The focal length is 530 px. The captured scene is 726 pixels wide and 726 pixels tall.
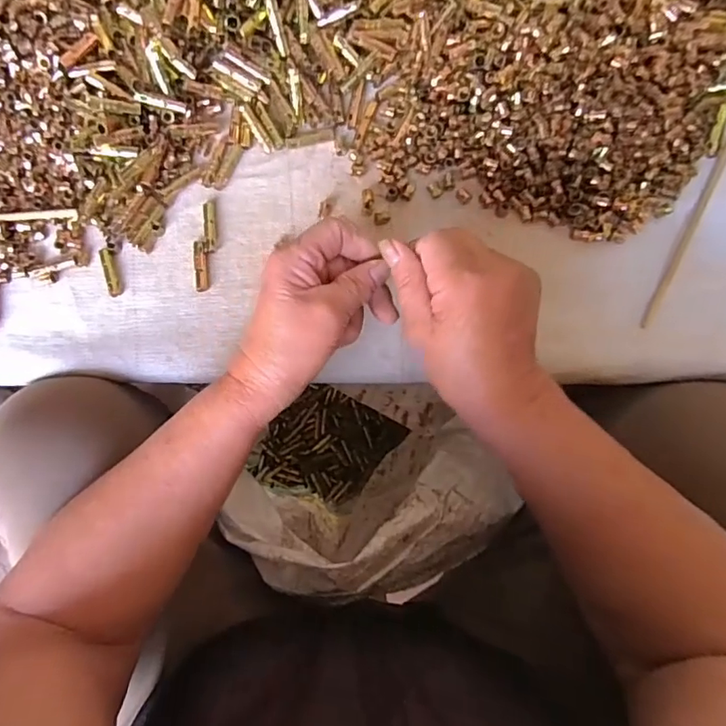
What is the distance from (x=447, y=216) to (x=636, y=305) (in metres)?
0.159

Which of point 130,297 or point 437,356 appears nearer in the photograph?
point 437,356

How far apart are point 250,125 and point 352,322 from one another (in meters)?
0.194

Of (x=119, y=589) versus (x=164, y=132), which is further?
(x=164, y=132)

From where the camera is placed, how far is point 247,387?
32.1cm

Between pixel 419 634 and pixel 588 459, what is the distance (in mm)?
177

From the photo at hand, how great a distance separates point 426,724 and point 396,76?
0.448 metres

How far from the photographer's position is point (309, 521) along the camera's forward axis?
24.54 inches

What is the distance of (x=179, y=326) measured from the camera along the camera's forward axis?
40.6 centimetres

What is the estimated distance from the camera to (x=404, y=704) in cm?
29.0

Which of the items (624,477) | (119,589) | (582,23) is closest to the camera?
(119,589)

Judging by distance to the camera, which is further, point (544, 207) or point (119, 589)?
point (544, 207)

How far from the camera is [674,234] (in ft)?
1.444

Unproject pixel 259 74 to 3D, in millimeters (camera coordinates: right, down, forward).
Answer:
(-84, -224, 420)

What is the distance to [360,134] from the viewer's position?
0.435 meters

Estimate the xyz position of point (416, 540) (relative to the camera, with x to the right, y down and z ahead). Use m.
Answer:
(0.041, 0.146, 0.436)

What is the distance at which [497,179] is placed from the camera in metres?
0.434

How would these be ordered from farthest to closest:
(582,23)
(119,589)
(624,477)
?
(582,23) → (624,477) → (119,589)

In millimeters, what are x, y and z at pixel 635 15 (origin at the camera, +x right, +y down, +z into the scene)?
(183, -238, 406)

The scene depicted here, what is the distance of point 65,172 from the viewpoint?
0.400 meters

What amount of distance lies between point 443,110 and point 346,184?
91 mm

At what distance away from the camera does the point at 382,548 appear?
40.6cm

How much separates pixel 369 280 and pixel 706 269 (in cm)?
26.3
